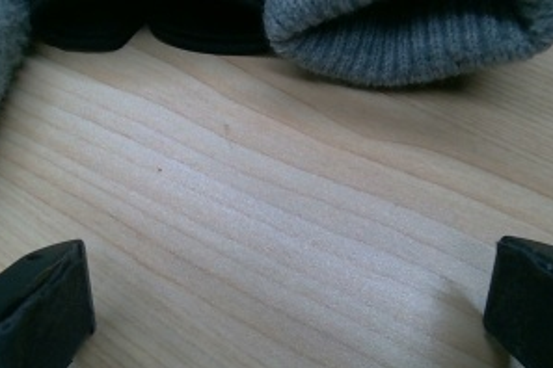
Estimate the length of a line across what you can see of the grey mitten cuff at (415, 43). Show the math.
Physical size ≈ 7.2 cm
Opposite edges: (272, 43), (552, 43)
Size in pixels = 552 − 272 = 280 px
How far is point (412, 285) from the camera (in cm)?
10.2
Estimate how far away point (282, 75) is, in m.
0.134
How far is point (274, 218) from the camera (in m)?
0.110
